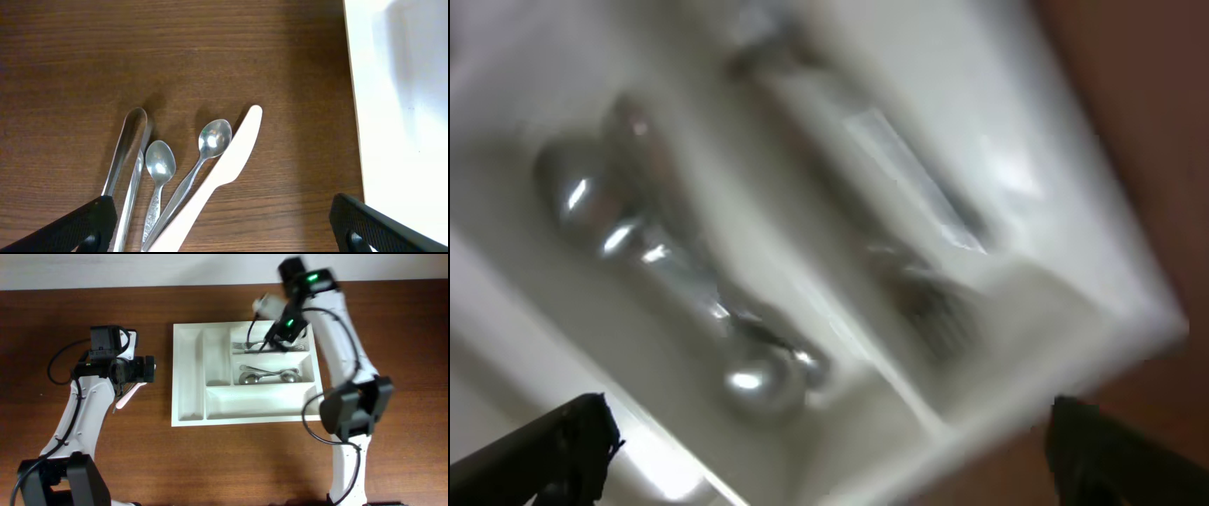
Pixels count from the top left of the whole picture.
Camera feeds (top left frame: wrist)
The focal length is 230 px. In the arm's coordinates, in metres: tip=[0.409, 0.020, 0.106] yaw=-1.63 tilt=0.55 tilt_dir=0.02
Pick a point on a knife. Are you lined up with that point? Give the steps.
Knife: at (227, 168)
Spot straight below the gripper: (228, 175)
Error right in the picture ~ 0.000 m
Error up in the picture ~ 0.007 m
Picture right, in the arm's axes = (cos(yaw), sin(yaw)) = (cos(-1.63), sin(-1.63)) = (-0.059, -0.998)
Picture up, in the arm's axes = (-sin(yaw), cos(yaw)) = (0.998, -0.059)
Move = error right * picture right + error up * picture up = 0.000 * (-0.059, -0.998) + 0.007 * (0.998, -0.059) = (0.007, 0.000) m
Target = tip + move = (0.409, 0.020) + (0.007, 0.000) = (0.416, 0.020) m
Distance to move = sqrt(0.007**2 + 0.000**2) = 0.007 m
Lined up (within 0.02 m)? 0.007 < 0.02, so yes
